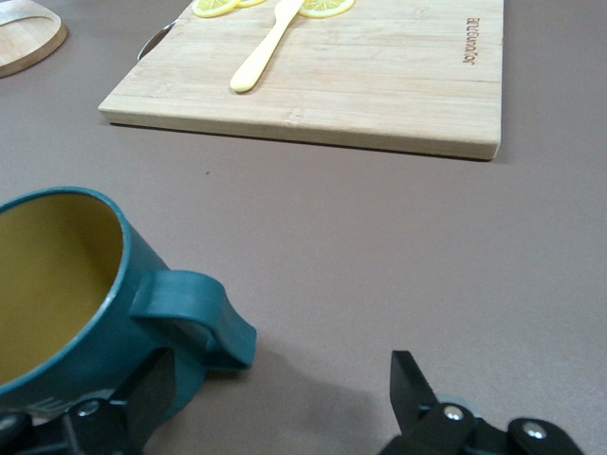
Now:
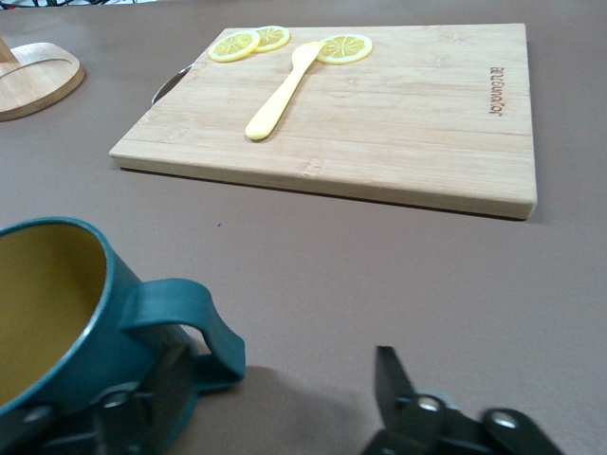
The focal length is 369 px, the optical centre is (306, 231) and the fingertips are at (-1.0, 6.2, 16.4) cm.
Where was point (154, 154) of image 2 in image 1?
[142, 108]
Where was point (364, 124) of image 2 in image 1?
[344, 75]
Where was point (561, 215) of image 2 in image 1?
[522, 154]
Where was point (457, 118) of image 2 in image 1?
[432, 68]
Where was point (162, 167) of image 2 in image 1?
[151, 120]
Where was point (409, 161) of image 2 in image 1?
[385, 108]
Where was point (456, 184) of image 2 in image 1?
[428, 128]
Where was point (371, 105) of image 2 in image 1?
[351, 57]
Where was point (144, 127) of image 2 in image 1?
[131, 82]
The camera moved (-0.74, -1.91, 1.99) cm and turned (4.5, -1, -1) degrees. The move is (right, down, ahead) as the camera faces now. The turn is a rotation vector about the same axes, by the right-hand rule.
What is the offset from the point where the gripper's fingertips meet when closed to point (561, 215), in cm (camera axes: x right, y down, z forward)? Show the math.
Match in image 1: (522, 154)
Lens distortion: small
Without the rotation = (522, 154) rotated by (-4.5, 1, 1) degrees = (529, 187)
Shift in x = 529 - 561 = -32 px
Pixels from centre = 529 - 306 = 223 px
Depth = (focal length · move right - pixels from centre · move ahead) / shift = (369 · (-0.74) - 223 · 1.99) / (-32) = (-273.06 - 443.77) / (-32) = -716.83 / (-32) = 22.4 cm
Right of the camera = (x - centre x) · depth / focal length = (561 - 306) · 22.4 / 369 = 15.5 cm
Down from the camera = (y - centre y) · depth / focal length = (215 - 231) · 22.4 / 369 = -1.0 cm
From the fingertips = (right, down, depth) - fingertips = (15.5, -1.0, 22.4) - (-1.0, 6.2, 16.4) = (16.5, -7.2, 6.0) cm
Would the fingertips close on that exact spot? no
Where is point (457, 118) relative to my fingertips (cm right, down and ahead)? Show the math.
Match in image 1: (432, 68)
Lens distortion: small
Without the rotation = (432, 68) rotated by (-4.5, 1, 1) degrees = (438, 103)
Shift in x = 438 - 457 = -19 px
Pixels from centre = 438 - 306 = 132 px
Depth = (focal length · move right - pixels from centre · move ahead) / shift = (369 · (-0.74) - 132 · 1.99) / (-19) = (-273.06 - 262.68) / (-19) = -535.74 / (-19) = 28.2 cm
Right of the camera ≈ 11.7 cm
Down from the camera ≈ -8.7 cm
From the fingertips = (right, down, depth) - fingertips = (11.7, -8.7, 28.2) - (-1.0, 6.2, 16.4) = (12.7, -14.9, 11.8) cm
Would the fingertips close on that exact spot? no
